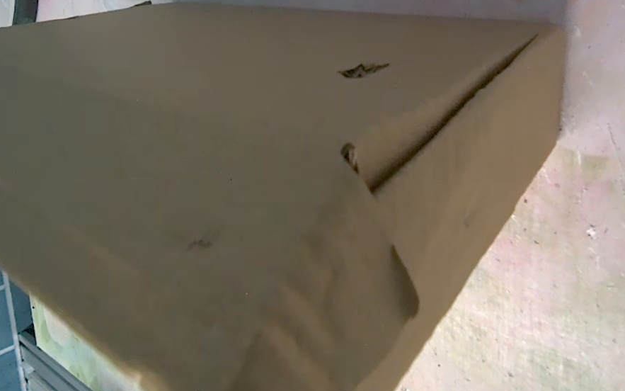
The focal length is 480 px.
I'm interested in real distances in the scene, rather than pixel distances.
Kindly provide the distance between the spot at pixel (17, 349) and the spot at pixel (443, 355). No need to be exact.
734 mm
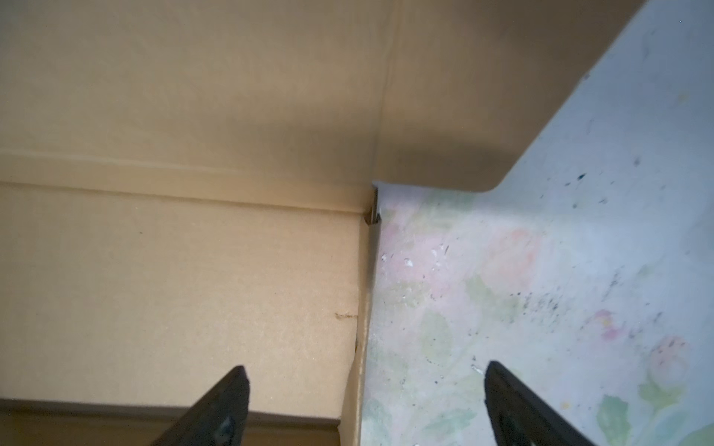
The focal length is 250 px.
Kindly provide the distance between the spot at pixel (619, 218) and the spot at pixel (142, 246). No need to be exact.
344 mm
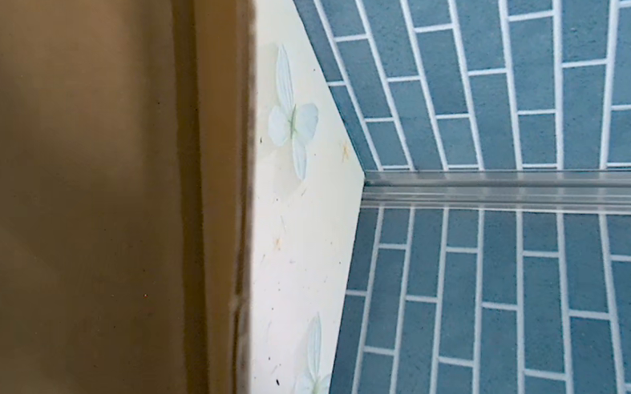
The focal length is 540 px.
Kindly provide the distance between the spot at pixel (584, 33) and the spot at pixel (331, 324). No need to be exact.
362 mm
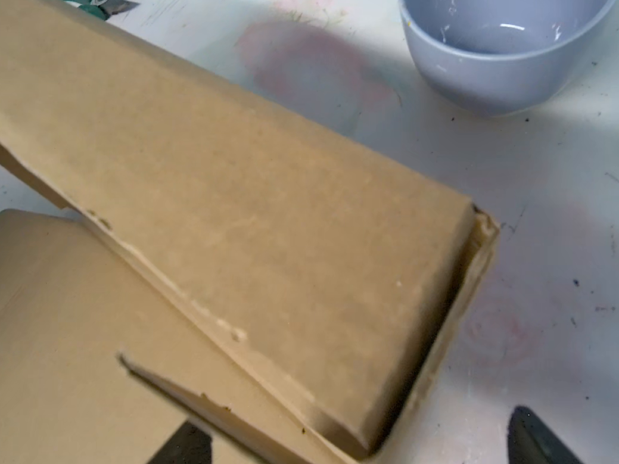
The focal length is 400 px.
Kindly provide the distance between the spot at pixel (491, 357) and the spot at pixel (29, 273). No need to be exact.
332 mm
